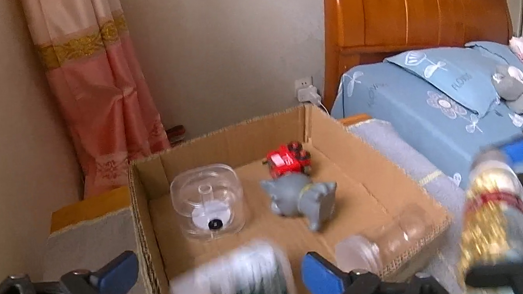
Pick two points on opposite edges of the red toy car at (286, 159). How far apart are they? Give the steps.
Real size ~ 5.6 cm
Edge pixels: (264, 161), (310, 157)
Size in pixels = sqrt((310 - 264)**2 + (161 - 157)**2) = 46 px
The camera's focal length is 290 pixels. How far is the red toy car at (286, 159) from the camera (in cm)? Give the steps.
Distance from the camera = focal length * real size / size in pixels = 290 * 5.6 / 46 = 35.3 cm
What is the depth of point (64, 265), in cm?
30.7
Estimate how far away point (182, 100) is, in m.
1.022
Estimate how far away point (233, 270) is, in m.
0.214
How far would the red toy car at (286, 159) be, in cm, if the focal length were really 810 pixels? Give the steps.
Distance from the camera = focal length * real size / size in pixels = 810 * 5.6 / 46 = 98.6 cm
